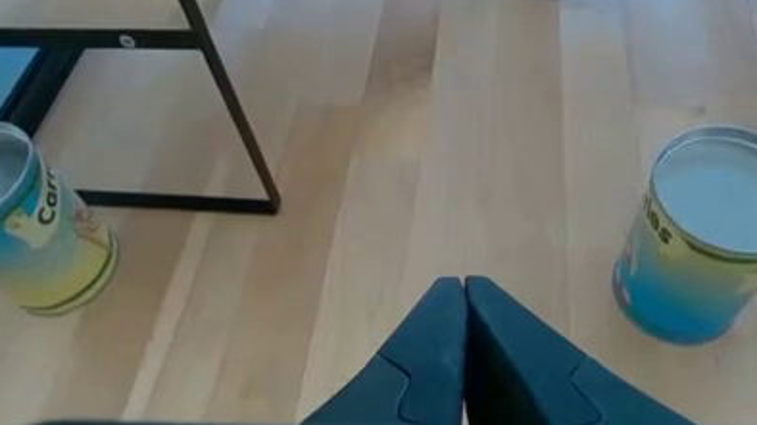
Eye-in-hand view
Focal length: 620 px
Suppose a fan blew on the blue can at <719, 235> from the side that faces the centre of the picture. Which way would it get pushed, right or left? Answer: right
Suppose the robot picks up the yellowish can at <0, 220>, then the blue can at <719, 235>. Which way does its hand move between the picks, left or right? Answer: right
Suppose the image is mirrored across its horizontal midline. Is the yellowish can at <0, 220> then right or left of centre? Answer: left
